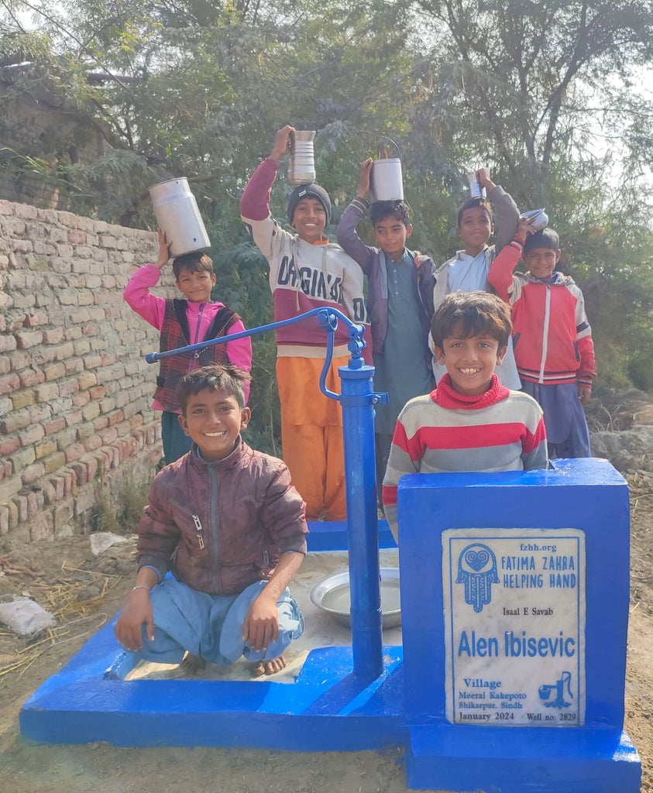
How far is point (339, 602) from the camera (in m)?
2.740
